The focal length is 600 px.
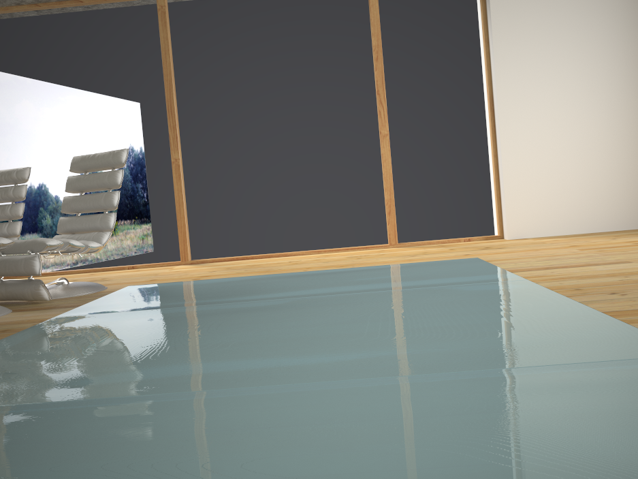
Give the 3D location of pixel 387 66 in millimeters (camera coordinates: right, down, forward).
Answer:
(609, -1531, 5292)

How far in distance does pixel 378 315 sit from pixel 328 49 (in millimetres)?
3483

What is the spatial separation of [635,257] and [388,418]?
9.02ft

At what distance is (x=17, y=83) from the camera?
5.42 metres

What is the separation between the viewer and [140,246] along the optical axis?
5485mm

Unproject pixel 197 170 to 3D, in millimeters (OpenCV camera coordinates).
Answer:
(-1092, -626, 5418)

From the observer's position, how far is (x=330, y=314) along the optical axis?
2564 mm

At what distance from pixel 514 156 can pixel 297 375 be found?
4.01 meters

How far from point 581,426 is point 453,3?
4.76 m

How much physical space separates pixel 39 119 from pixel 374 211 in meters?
3.14

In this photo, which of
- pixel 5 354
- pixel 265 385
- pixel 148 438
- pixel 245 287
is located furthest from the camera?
pixel 245 287

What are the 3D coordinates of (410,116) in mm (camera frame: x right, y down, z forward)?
(809, -1087, 5318)

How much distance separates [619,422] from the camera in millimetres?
1207

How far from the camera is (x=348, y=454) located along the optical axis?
3.82ft

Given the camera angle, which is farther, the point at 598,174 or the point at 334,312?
the point at 598,174

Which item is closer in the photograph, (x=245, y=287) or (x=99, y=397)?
(x=99, y=397)

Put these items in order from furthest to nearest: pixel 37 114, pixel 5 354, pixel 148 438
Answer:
pixel 37 114, pixel 5 354, pixel 148 438

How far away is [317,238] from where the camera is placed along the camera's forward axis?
5.42 meters

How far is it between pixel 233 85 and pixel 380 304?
3.30 m

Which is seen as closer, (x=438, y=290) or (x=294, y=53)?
(x=438, y=290)

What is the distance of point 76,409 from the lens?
1579mm

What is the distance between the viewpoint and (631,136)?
5117 millimetres

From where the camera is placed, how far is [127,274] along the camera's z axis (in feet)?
16.6
